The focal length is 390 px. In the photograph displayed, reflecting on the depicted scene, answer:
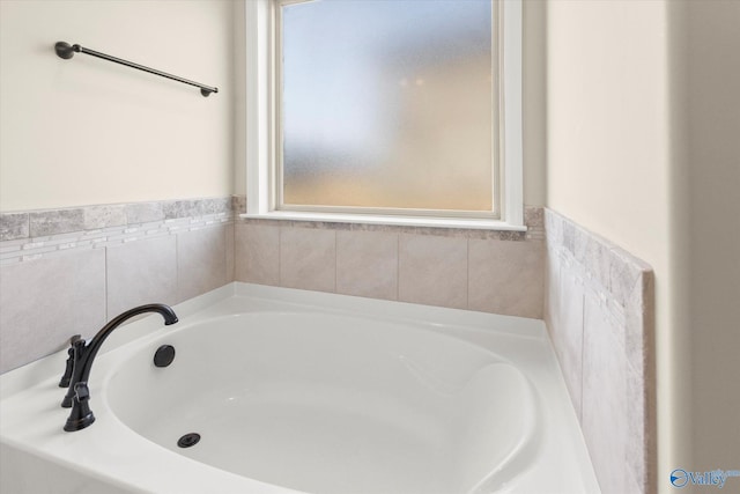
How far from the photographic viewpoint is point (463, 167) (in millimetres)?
1825

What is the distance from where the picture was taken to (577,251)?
915mm

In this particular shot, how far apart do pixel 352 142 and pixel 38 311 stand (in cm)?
145

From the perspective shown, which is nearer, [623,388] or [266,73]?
[623,388]

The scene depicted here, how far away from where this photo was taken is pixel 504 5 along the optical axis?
158cm

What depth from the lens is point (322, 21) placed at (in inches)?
82.1

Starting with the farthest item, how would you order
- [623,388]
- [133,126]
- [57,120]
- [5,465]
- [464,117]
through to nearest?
[464,117] > [133,126] > [57,120] > [5,465] > [623,388]

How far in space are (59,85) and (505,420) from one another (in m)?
1.70

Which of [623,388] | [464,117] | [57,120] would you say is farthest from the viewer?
[464,117]

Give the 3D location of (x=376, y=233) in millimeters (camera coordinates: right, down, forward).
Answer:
(29, -64, 1803)

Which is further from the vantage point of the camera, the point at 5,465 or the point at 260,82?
the point at 260,82

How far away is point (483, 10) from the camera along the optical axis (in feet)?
5.82

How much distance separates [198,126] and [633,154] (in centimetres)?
178

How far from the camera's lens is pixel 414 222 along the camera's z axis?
67.9 inches

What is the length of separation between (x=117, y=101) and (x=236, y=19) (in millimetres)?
908

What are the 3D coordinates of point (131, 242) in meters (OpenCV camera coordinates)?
(-0.92, -0.02, 1.52)

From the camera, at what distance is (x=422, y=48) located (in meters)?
1.87

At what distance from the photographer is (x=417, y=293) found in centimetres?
175

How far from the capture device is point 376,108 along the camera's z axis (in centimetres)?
197

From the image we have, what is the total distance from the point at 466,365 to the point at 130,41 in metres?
1.76

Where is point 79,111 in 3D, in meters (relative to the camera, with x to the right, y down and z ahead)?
(-0.97, -0.45, 1.31)

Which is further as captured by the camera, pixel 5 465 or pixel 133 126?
pixel 133 126

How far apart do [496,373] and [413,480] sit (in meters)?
0.46
